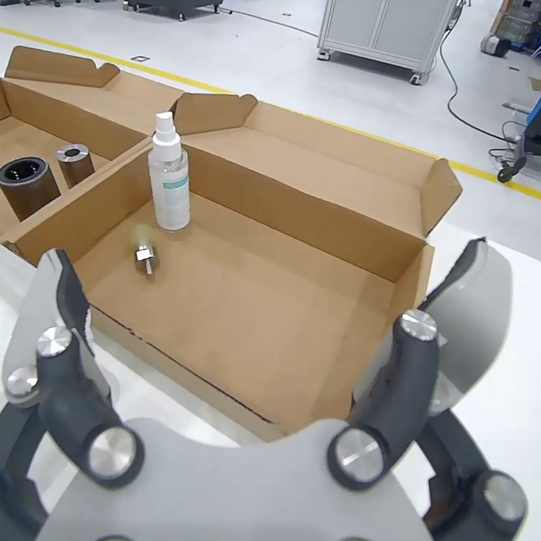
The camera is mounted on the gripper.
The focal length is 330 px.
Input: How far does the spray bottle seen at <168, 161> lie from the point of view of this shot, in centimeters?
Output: 32.3 cm
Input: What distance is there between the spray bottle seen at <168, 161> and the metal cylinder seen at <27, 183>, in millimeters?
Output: 146 mm
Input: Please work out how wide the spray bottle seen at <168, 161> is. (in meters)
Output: 0.038 m
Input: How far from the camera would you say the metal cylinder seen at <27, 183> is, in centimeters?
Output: 33.1 cm
